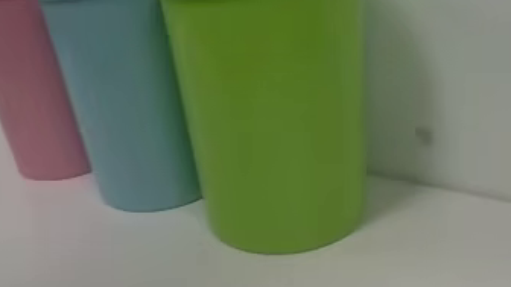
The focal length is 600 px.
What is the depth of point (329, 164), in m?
0.48
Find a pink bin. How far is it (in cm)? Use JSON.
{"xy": [9, 38], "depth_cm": 63.8}
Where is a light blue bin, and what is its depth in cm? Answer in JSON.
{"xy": [111, 41], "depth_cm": 52.6}
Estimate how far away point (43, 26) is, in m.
0.63
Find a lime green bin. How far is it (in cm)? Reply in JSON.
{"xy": [271, 75], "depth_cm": 43.6}
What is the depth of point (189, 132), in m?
0.53
